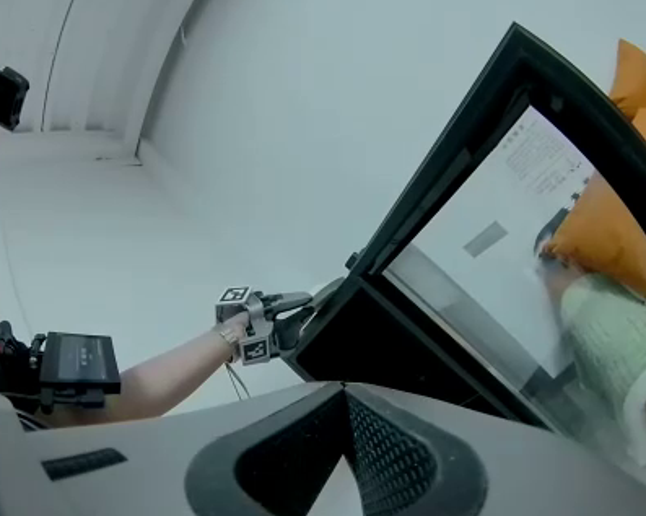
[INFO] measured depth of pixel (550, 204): 17 centimeters
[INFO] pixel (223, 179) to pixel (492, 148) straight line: 130 centimeters
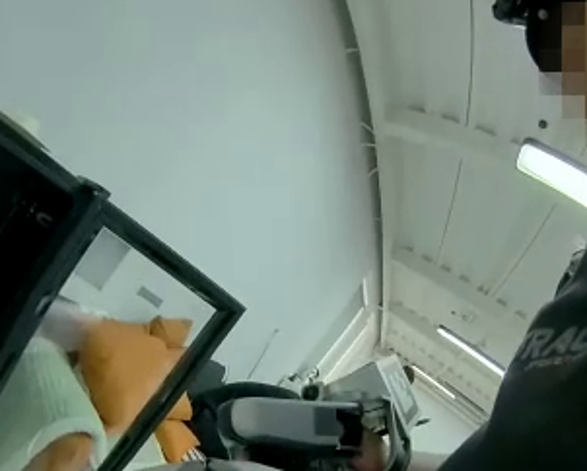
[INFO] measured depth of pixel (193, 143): 128 centimeters
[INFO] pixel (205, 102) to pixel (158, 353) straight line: 112 centimeters
